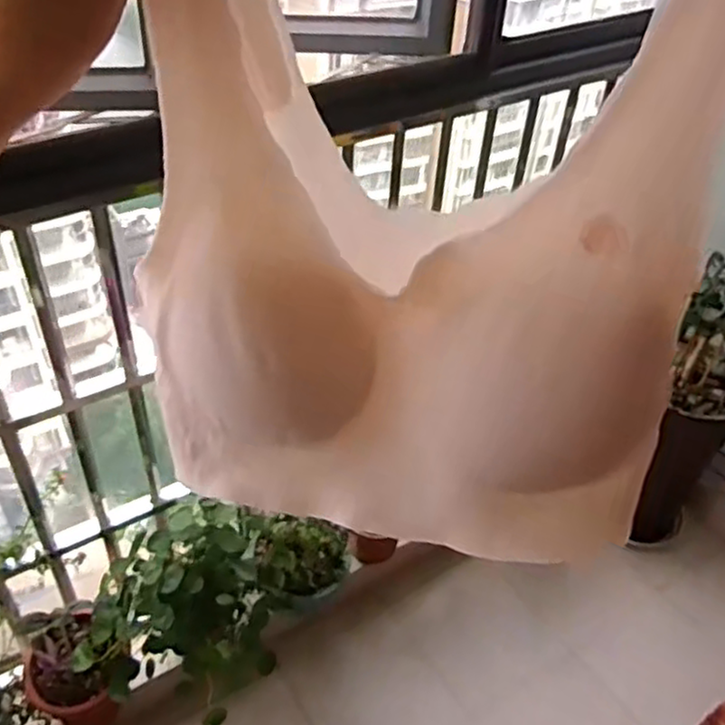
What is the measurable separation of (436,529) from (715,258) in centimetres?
141.5

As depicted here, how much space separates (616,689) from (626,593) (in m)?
0.284

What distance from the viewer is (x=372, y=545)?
1.660m

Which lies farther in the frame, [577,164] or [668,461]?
[668,461]

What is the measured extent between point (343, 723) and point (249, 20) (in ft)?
5.119

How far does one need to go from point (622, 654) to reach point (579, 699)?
6.54 inches

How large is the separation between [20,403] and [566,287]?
0.951 m

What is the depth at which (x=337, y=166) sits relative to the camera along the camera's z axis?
1.006 ft

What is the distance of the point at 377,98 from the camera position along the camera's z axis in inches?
43.64

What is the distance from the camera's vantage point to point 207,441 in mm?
386

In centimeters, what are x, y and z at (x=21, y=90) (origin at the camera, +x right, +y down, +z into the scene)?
(-12.2, -9.7, 23.2)

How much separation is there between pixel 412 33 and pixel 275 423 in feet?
3.223

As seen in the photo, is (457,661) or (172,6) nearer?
(172,6)

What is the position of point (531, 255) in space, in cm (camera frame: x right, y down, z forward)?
(7.0, -4.6, 29.9)

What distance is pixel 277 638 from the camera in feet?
5.152

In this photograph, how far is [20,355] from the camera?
99.9 cm

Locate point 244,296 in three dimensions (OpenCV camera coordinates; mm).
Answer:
(-57, -32, 329)

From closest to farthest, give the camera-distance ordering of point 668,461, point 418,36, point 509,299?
1. point 509,299
2. point 418,36
3. point 668,461

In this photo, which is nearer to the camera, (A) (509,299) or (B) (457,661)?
(A) (509,299)

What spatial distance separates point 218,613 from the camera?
1.298 m

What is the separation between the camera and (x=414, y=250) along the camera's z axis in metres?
0.315

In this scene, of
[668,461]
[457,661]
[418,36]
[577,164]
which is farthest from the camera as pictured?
[668,461]

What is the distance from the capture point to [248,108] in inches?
11.38
